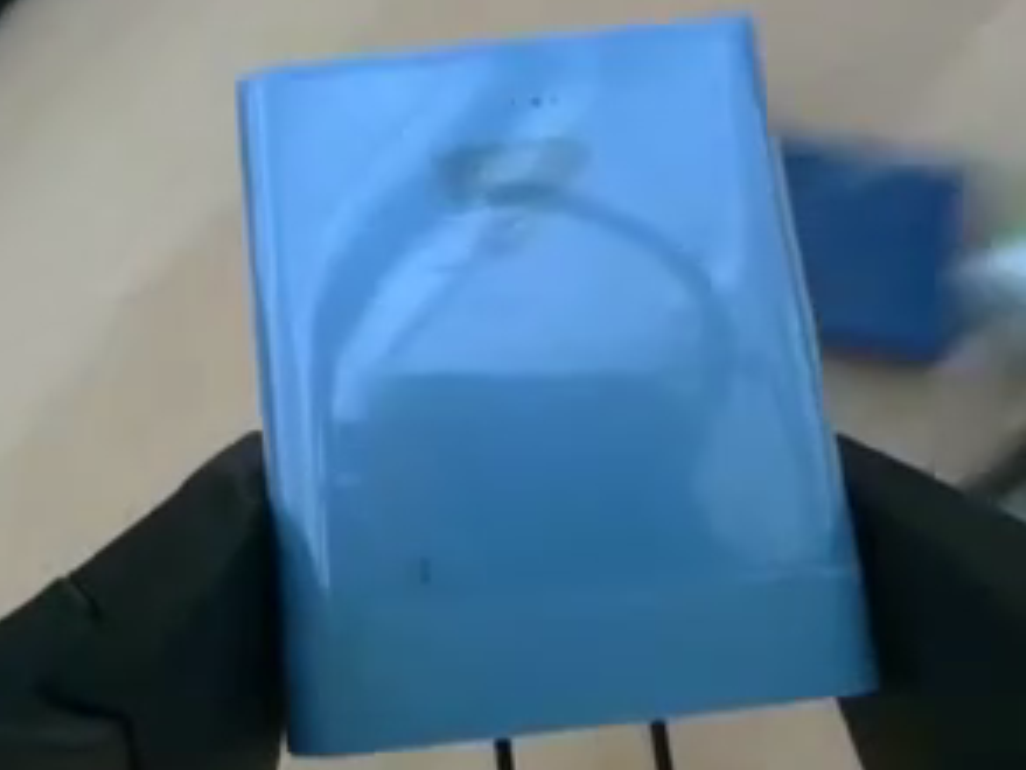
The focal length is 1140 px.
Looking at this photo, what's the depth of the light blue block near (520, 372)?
approx. 0.087 m
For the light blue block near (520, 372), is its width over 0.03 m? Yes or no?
yes
